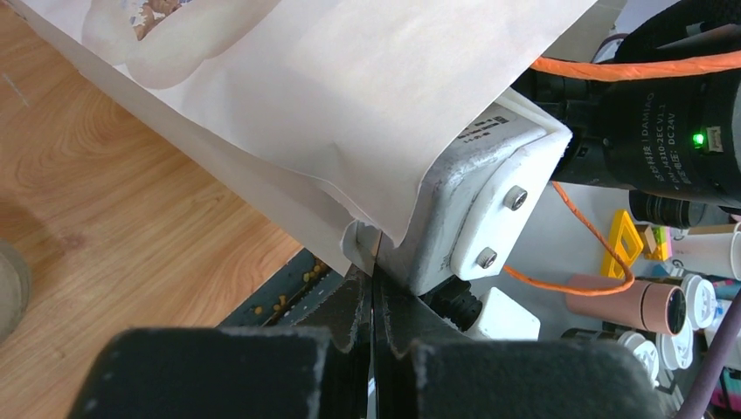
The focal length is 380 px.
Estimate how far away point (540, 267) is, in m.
0.538
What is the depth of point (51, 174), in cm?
25.2
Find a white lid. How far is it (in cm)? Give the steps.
Pixel: (695, 285)
Edges: (695, 275), (705, 326)
Size in the image = √((705 - 695)² + (326 - 275)²) = 52 px
Actual size ≈ 8.2 cm
Depth = focal length · actual size / size in the image = 380 · 8.2 / 52 = 59.9 cm
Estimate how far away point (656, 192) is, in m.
0.131
